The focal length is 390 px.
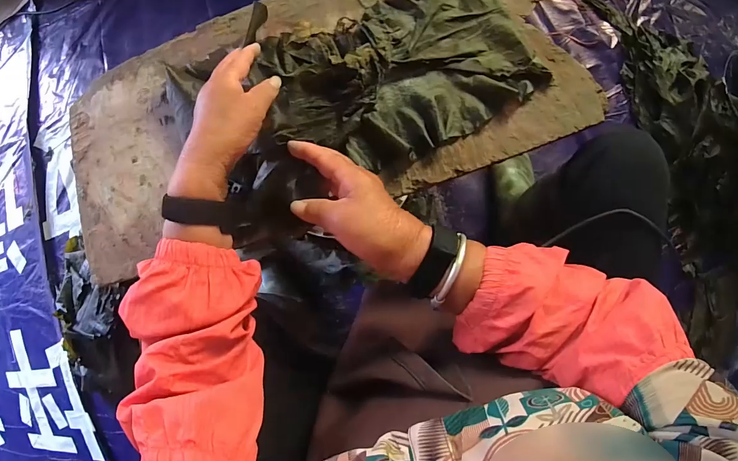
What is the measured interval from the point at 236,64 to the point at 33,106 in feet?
3.58

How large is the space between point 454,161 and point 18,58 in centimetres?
147.4

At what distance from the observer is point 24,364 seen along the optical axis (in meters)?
0.81

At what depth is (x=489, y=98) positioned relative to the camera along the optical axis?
0.42 meters

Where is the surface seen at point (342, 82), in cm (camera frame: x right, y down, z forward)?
(-2.5, -16.3, 41.0)

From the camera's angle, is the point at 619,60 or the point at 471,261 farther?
the point at 619,60

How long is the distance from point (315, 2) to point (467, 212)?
0.53 metres

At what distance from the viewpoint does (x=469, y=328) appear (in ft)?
1.08

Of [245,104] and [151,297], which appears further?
[245,104]

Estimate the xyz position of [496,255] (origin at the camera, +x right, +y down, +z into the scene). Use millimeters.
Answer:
(109, 22, 320)

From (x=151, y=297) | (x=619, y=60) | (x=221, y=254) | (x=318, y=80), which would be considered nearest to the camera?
(x=151, y=297)

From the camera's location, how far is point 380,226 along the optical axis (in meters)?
0.31

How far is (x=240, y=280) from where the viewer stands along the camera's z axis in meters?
0.31

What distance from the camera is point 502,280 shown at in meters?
0.30

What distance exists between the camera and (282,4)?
42.8 cm

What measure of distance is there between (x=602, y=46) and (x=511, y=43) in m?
0.65

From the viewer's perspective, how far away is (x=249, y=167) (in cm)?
39.9

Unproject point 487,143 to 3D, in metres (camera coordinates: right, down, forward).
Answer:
(0.136, -0.093, 0.417)

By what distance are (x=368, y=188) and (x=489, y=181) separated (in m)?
0.55

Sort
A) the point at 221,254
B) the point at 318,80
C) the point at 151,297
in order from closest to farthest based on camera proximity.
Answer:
1. the point at 151,297
2. the point at 221,254
3. the point at 318,80

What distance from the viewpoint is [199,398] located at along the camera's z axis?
0.25 metres

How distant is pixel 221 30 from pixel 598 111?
498 millimetres
